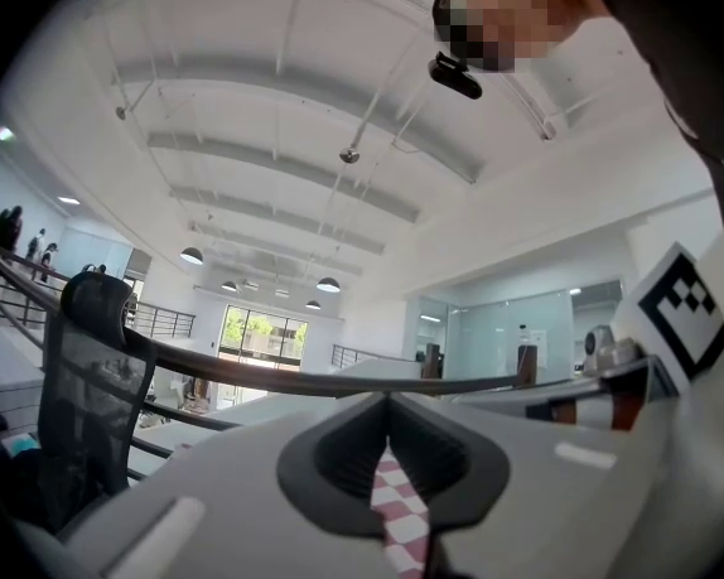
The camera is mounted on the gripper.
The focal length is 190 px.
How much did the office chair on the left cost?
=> The photo can't tell us what the chair cost.
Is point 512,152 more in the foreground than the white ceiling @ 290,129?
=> Yes
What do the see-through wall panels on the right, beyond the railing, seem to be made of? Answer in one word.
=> Glass
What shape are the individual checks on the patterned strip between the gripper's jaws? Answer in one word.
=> Square
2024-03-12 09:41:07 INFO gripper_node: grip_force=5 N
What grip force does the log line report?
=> The log line reports a grip force of 5 N.
